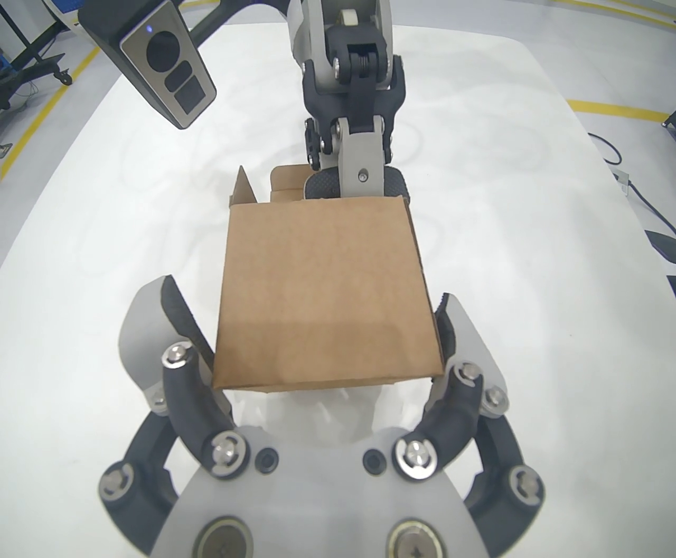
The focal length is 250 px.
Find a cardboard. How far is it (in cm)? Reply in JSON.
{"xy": [325, 301], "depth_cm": 9.7}
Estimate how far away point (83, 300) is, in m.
0.188
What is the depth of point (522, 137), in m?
0.262
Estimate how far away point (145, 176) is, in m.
0.240
